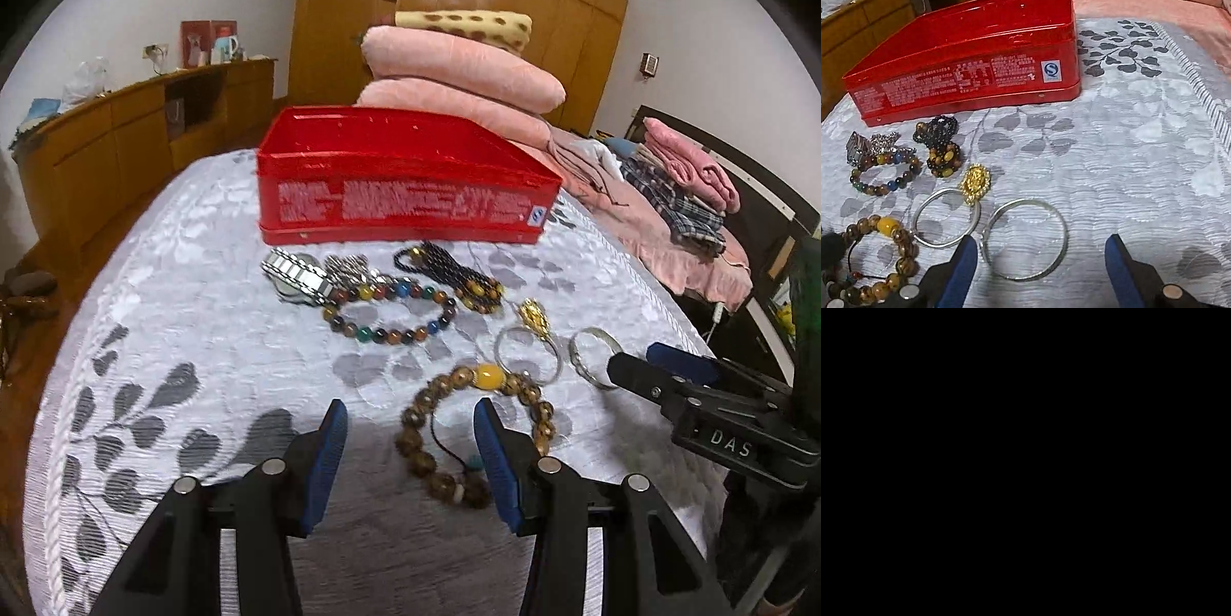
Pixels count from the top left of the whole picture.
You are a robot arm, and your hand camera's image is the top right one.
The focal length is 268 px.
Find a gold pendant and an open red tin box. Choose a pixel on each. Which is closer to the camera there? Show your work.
Gold pendant: at (975, 183), depth: about 17.3 cm
Open red tin box: at (971, 63), depth: about 20.3 cm
Compare the depths: 17.3 < 20.3
Answer: gold pendant
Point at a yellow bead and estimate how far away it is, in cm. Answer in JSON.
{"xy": [887, 227], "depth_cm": 15.2}
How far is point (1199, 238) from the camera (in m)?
0.127
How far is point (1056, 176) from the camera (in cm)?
17.2
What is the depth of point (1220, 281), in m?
0.107
